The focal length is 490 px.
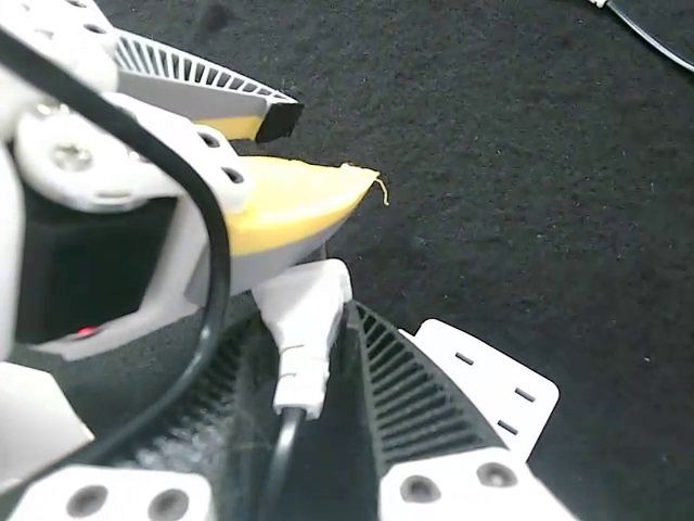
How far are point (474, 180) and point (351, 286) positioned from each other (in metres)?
0.072

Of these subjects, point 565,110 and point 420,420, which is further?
point 565,110

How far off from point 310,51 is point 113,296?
210 mm

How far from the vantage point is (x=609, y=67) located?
0.231 metres

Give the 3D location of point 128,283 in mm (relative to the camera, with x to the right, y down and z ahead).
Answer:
(-39, 6, 92)

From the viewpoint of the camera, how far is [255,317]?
0.381 feet

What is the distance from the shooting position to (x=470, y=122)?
0.230m

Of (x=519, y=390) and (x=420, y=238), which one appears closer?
(x=519, y=390)

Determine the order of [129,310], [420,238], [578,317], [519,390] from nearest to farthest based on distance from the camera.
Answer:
[129,310], [519,390], [578,317], [420,238]

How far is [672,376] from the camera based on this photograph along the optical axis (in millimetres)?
173

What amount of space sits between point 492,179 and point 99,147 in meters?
0.172

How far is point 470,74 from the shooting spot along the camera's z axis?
24.2 cm

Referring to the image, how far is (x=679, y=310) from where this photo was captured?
18.1cm

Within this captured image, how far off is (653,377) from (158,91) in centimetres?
18.3

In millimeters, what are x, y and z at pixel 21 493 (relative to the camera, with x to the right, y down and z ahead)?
(-45, 34, 70)

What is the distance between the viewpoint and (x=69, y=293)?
85 millimetres

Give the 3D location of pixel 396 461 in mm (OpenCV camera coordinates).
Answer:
(9, 34, 80)

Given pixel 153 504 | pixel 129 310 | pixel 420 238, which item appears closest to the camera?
pixel 153 504

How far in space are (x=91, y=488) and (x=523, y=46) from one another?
25.4 centimetres

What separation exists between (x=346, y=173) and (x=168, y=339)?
0.119 metres

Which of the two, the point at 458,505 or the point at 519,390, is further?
the point at 519,390

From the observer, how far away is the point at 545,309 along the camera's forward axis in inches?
7.43

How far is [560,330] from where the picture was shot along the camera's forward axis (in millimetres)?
185
